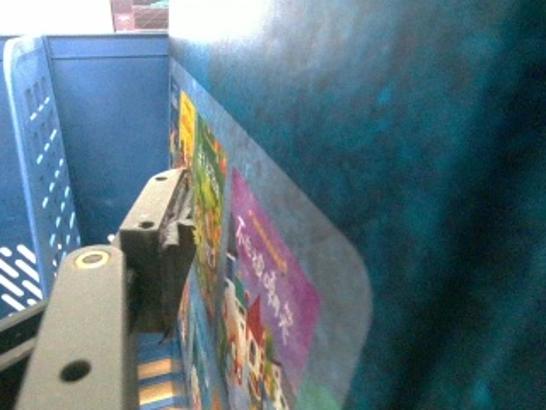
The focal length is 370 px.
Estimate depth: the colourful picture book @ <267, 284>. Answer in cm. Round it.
6 centimeters.
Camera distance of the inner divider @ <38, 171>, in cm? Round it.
16 centimeters.
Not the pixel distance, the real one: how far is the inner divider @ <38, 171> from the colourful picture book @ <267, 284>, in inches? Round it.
6 inches.
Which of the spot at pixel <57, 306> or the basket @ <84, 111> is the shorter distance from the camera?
The spot at pixel <57, 306>.
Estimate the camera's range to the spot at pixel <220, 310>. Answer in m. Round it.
0.09 meters.
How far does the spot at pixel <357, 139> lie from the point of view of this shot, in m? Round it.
0.04 meters.
